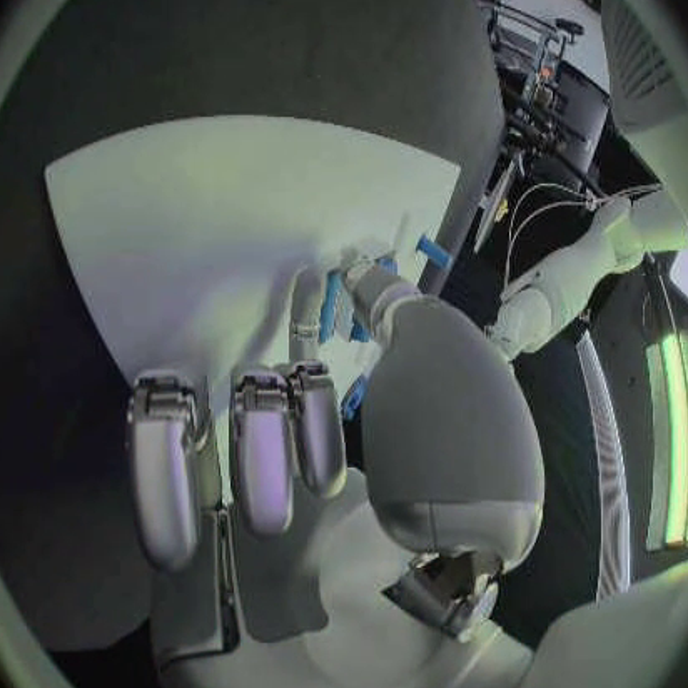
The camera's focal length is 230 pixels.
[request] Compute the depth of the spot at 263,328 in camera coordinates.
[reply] 0.133 meters
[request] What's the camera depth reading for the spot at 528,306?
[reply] 0.314 meters
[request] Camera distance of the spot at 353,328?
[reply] 0.192 meters
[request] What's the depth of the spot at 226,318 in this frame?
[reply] 0.107 meters
